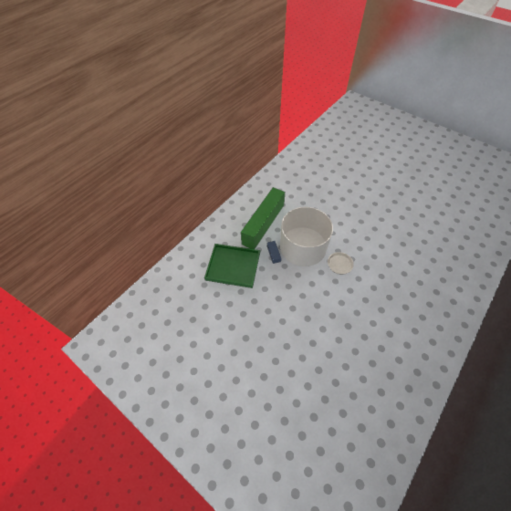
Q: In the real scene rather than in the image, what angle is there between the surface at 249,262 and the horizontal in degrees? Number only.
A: 1
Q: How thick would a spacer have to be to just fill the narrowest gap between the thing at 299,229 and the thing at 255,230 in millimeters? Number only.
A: 42
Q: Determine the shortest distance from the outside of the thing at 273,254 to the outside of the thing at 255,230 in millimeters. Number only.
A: 21
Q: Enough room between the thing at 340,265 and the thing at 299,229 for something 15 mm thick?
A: no
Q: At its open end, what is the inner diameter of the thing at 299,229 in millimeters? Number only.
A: 113
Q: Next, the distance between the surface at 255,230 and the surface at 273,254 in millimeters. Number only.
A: 71
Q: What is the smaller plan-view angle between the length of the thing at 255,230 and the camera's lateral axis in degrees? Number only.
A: 61
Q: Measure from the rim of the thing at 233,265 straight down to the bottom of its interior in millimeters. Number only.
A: 10
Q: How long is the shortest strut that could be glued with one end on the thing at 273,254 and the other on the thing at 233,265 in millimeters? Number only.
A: 21
